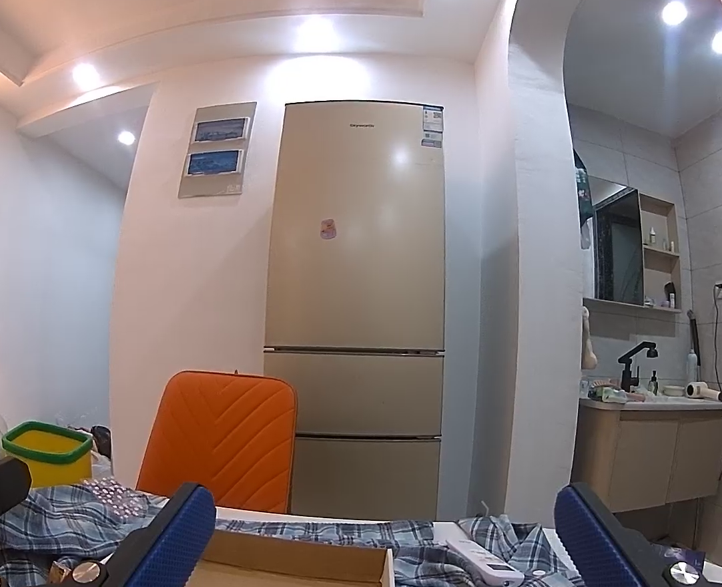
How much distance separates the camera from the point at <436, 79>?
[a] 0.98m
[b] 1.85m
[c] 6.62m
[d] 3.50m
Answer: b
How much distance separates the camera from the point at <115, 177>?
[a] 1.61m
[b] 3.06m
Answer: b
How much distance separates the camera from the point at <196, 124>?
[a] 1.82m
[b] 3.31m
[c] 6.03m
Answer: a
How much distance separates the camera from the remote at <483, 560>?
[a] 0.32m
[b] 0.57m
[c] 0.18m
Answer: a
